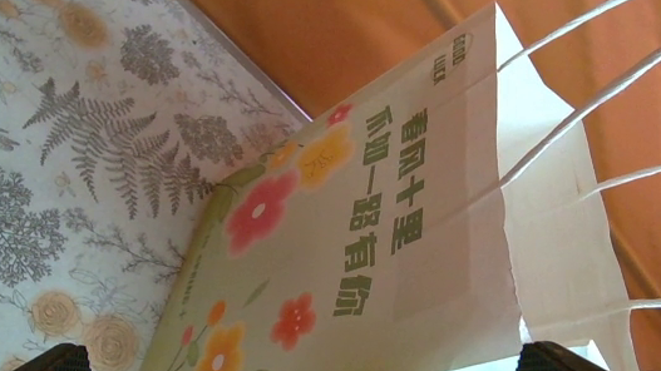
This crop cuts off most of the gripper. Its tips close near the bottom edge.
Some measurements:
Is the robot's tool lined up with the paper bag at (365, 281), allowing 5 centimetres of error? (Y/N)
N
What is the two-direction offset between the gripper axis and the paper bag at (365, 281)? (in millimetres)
right: 28 millimetres, down: 56 millimetres
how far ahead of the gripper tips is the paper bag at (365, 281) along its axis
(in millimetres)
105 millimetres
